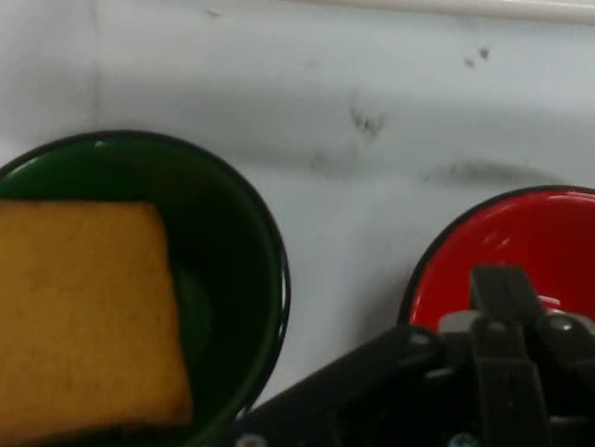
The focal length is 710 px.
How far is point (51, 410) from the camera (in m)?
0.292
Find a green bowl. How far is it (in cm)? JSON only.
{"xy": [244, 246], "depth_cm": 33.8}
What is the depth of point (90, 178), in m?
0.341
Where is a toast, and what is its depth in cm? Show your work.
Position in the image: (83, 315)
Endpoints: (96, 203), (96, 430)
Span in the image = 430 - 203 = 227 px
Actual span ≈ 10.2 cm
Distance = focal length · actual span / span in the image = 710 · 10.2 / 227 = 31.9 cm
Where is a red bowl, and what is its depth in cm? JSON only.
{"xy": [592, 253], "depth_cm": 35.1}
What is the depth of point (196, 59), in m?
0.421
